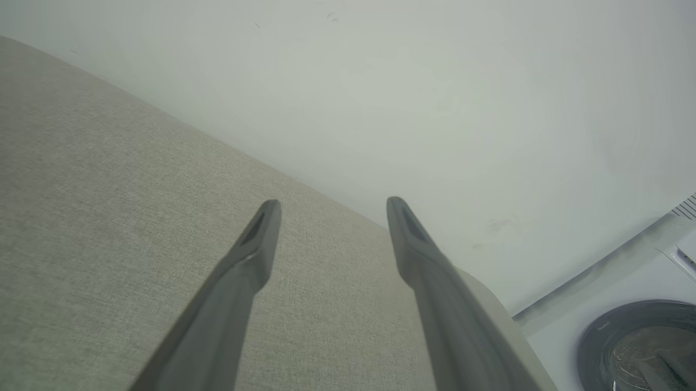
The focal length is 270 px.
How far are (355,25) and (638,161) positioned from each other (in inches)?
37.69

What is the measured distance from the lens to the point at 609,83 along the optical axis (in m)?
0.645

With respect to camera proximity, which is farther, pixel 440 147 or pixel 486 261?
pixel 486 261

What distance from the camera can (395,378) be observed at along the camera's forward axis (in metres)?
0.264

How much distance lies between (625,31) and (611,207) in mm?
585

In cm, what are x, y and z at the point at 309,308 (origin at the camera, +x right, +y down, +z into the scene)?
(-3.7, 12.1, 26.3)

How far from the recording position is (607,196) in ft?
2.775

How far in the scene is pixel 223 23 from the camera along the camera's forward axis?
1.576ft

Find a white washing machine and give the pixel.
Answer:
[641, 336]

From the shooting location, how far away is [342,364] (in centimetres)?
24.0

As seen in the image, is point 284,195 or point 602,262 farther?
point 602,262

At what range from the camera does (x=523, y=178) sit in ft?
2.499

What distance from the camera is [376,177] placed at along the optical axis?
0.689m

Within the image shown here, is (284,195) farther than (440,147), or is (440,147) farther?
(440,147)

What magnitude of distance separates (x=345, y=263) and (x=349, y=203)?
0.365 meters

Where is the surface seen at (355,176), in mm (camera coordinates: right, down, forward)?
(23, -25, 680)

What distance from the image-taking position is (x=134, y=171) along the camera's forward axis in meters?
0.260

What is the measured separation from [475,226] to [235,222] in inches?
29.71
